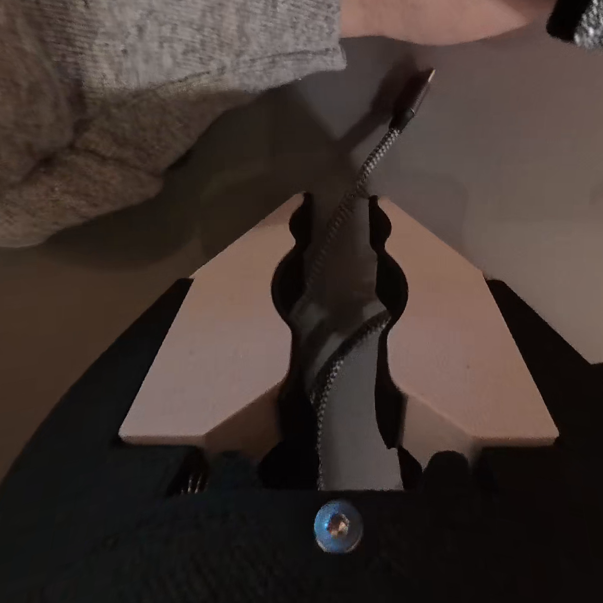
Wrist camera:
range pixel x=580, y=238 to pixel x=290, y=231 (centimetres): 12.0
pixel x=290, y=231 distance to camera (centimetres): 11.3
pixel x=580, y=238 distance from lens (centimetres): 15.4
distance from camera to pixel x=201, y=453 (centimetres): 7.0
camera range to pixel x=248, y=113 (centimetres): 15.2
depth at pixel x=26, y=301 (centimetres): 15.0
distance from camera to pixel x=597, y=87 (centimetres): 15.4
pixel x=43, y=65 z distance from camera (centimetres): 9.1
